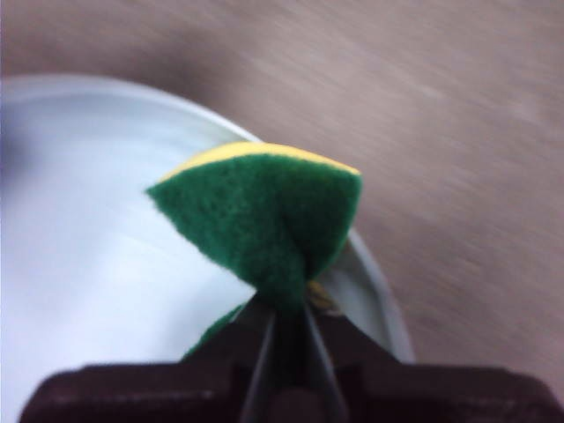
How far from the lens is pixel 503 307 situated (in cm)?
25.9

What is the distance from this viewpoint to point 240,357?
0.268 ft

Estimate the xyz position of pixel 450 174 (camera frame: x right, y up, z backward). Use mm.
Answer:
(116, 25, -285)

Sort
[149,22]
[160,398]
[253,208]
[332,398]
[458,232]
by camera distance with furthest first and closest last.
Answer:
[149,22] > [458,232] > [253,208] > [332,398] > [160,398]

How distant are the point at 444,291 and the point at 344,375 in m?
0.212

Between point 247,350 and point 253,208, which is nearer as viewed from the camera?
point 247,350

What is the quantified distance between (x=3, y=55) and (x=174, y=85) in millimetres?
120

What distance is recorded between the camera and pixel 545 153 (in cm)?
29.8

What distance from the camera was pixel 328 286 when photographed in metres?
0.249

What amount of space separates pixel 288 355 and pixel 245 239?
0.037m

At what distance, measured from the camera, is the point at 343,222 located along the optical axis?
0.119m

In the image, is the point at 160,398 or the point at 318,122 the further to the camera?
the point at 318,122

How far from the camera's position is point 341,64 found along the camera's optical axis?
30.5cm

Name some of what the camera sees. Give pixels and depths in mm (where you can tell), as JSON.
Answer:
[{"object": "squeezed sponge", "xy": [264, 219], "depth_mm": 109}, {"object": "plate", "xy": [87, 246]}]

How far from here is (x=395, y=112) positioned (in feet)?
0.976

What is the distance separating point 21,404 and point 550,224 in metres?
0.349

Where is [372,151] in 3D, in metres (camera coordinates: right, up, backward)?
(0.060, 0.043, -0.286)

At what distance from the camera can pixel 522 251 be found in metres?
0.272
